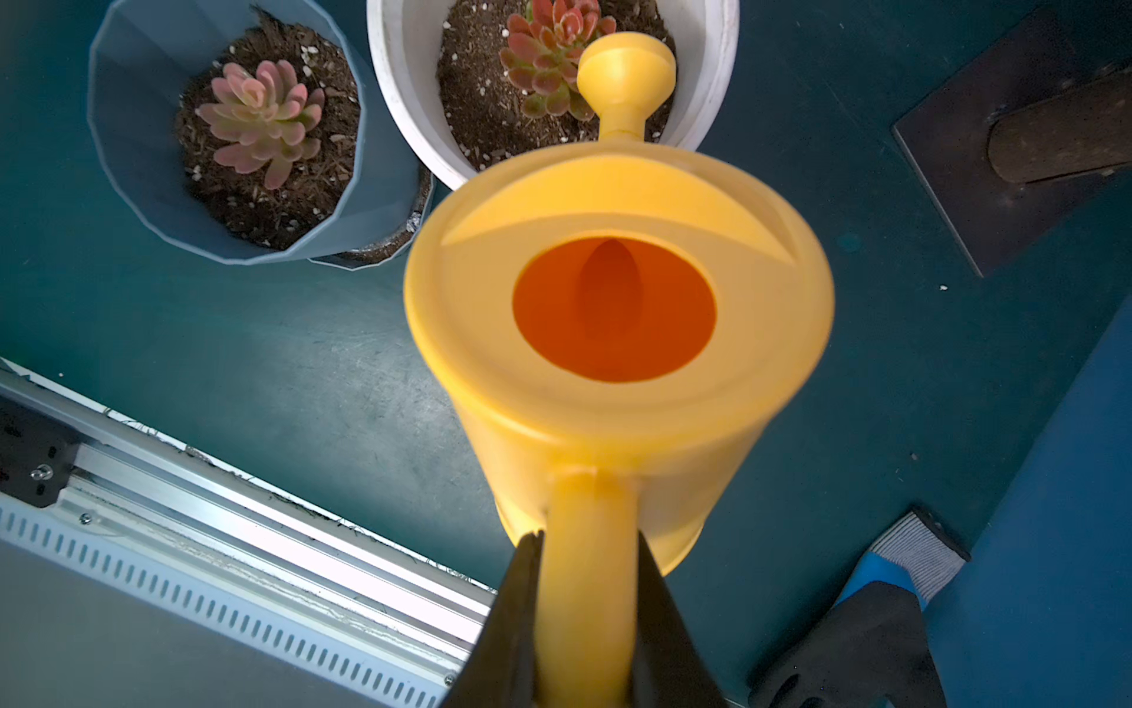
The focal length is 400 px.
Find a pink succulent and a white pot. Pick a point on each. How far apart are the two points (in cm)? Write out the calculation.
Pink succulent: at (265, 114), depth: about 21.9 cm
White pot: at (701, 23), depth: about 19.5 cm
Difference across the image: about 23.5 cm
Depth difference = 21.9 - 19.5 = 2.4 cm
Straight-line distance = sqrt(difference across the image^2 + depth difference^2) = sqrt(23.5^2 + 2.4^2) = 23.6 cm
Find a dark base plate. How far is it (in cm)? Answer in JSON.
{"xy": [996, 215], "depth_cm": 34.1}
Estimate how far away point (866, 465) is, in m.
0.369
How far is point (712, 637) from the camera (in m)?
0.385
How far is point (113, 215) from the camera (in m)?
0.327
